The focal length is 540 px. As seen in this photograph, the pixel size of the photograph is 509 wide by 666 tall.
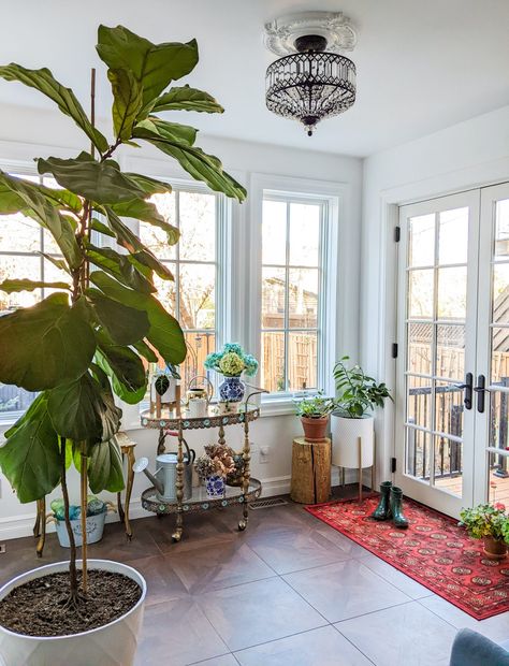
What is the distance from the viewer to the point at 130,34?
1.17 metres

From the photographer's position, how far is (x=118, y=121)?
4.05 ft

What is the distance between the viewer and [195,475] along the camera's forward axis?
379 cm

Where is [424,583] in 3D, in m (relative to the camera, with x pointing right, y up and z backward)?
(0.88, -1.29, -2.80)

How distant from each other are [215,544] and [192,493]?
397 millimetres

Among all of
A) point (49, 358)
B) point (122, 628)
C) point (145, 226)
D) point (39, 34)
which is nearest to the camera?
point (49, 358)

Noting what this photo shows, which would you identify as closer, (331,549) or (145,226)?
(331,549)

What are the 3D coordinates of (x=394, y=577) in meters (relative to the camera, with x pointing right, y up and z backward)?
(0.74, -1.30, -2.88)

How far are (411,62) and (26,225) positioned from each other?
2.49m

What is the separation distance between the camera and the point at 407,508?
12.8ft

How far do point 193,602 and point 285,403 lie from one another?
1822mm

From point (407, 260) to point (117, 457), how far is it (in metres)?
3.19

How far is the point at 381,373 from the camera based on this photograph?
4203mm

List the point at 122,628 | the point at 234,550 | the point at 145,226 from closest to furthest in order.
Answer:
the point at 122,628 → the point at 234,550 → the point at 145,226

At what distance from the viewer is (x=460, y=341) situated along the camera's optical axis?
12.0ft

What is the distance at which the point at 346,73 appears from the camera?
2465 millimetres

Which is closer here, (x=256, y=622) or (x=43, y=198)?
(x=43, y=198)

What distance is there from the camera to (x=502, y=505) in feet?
10.9

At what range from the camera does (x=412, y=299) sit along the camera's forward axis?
407 centimetres

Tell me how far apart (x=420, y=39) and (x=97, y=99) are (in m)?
1.78

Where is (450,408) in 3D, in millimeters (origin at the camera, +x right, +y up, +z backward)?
(1350, -522, -3740)

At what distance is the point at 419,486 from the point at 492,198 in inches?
81.7

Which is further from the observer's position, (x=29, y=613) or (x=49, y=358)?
(x=29, y=613)
